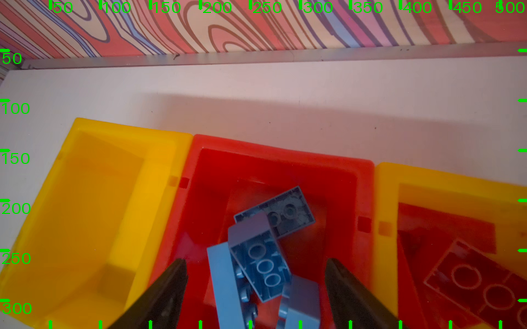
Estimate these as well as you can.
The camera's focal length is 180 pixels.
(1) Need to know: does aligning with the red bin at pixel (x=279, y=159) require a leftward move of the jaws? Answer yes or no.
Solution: no
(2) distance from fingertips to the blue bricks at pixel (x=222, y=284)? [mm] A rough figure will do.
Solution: 64 millimetres in a straight line.
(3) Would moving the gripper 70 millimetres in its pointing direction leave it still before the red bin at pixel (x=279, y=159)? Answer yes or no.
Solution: no
